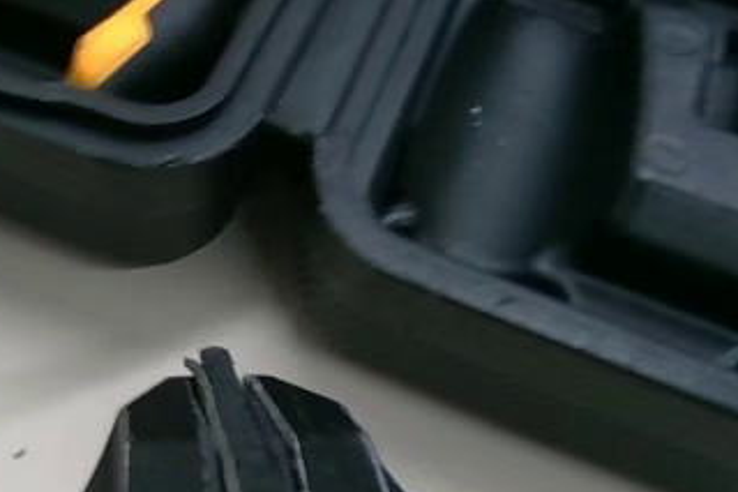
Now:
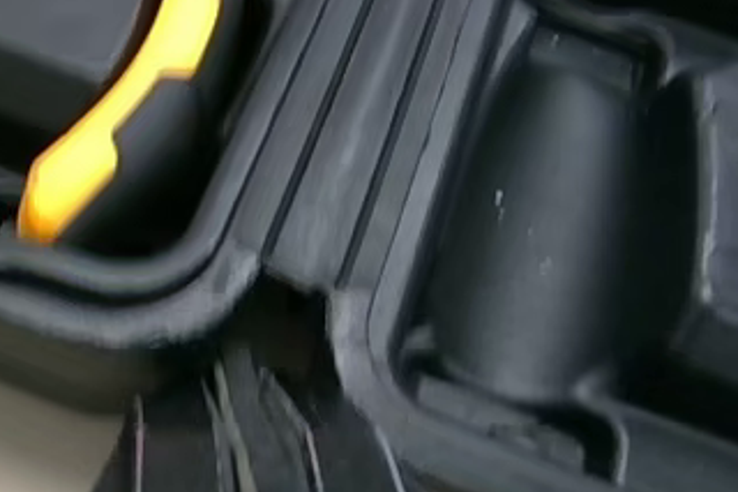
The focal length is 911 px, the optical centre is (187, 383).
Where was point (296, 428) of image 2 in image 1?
on the gripper
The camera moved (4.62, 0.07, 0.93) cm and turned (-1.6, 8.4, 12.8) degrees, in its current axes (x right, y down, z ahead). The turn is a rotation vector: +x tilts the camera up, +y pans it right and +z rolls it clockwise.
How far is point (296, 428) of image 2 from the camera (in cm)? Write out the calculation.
Match in image 1: it moves with the camera, so can't triangulate
Depth ≈ 7.6 cm
